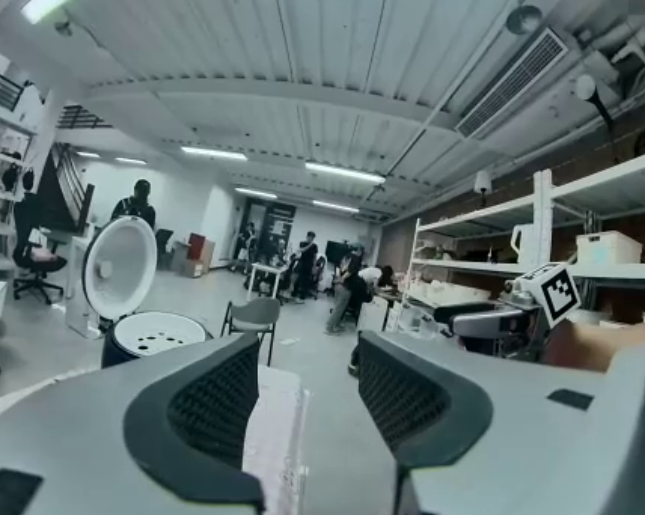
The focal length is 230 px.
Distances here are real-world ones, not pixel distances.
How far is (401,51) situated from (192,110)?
2.882 m

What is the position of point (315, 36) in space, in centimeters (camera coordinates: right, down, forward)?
(-2.0, -173.9, 131.6)

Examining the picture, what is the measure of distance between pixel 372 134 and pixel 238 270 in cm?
404.6

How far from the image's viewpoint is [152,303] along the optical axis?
9.160 feet

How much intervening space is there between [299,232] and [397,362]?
5.066m

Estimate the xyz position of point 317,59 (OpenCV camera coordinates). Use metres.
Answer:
(-0.017, -1.749, 1.577)

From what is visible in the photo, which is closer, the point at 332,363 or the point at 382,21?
the point at 382,21

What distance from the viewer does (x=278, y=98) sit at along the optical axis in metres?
1.940

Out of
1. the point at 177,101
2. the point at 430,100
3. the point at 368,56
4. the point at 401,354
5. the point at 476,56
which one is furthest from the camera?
the point at 177,101

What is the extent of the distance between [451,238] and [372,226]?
7.145 feet

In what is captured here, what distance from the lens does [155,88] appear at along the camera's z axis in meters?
1.874

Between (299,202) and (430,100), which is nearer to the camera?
(430,100)

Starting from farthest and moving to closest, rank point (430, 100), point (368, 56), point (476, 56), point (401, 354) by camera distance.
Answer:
point (430, 100) > point (368, 56) > point (476, 56) > point (401, 354)

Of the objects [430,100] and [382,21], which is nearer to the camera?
[382,21]

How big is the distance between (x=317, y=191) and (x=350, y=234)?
1.217 metres

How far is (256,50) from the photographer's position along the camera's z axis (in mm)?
1500

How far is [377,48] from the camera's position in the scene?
4.467 feet

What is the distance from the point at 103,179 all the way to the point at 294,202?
4423 mm

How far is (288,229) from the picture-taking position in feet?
16.741

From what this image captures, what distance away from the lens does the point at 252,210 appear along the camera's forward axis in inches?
196.58

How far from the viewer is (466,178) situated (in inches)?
130.86

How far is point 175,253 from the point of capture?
4508mm

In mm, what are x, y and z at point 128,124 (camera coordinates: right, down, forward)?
(-3515, -2327, 2862)
